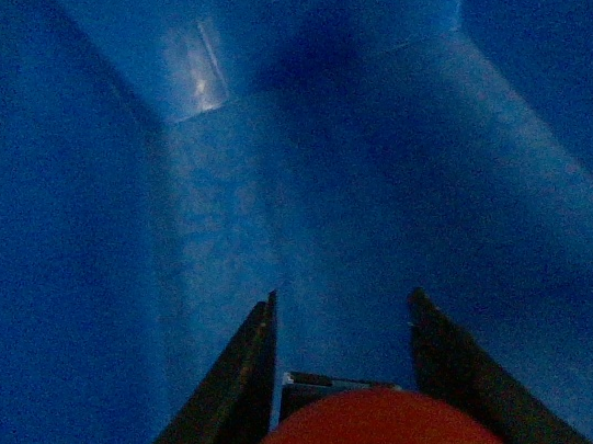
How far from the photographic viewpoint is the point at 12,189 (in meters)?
0.200

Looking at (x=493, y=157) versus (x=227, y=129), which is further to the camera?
(x=227, y=129)

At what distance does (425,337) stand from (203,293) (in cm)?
23.8

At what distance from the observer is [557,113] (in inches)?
12.10

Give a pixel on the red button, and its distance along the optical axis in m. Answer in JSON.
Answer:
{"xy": [385, 433], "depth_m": 0.058}

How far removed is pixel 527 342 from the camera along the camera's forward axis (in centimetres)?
25.3

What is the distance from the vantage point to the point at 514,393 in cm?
7.0

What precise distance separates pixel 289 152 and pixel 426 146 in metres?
0.107

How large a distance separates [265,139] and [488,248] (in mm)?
191

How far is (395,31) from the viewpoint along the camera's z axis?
382 mm

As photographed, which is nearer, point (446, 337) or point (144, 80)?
point (446, 337)

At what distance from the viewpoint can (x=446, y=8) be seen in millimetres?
376

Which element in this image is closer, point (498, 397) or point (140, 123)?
point (498, 397)

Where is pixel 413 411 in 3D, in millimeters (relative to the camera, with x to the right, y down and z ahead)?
(18, 29, 69)

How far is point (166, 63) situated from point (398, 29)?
19.8 centimetres

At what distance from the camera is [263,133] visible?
1.224 feet

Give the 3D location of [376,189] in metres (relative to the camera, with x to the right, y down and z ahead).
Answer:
(0.059, -0.024, 0.327)

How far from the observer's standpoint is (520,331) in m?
0.257
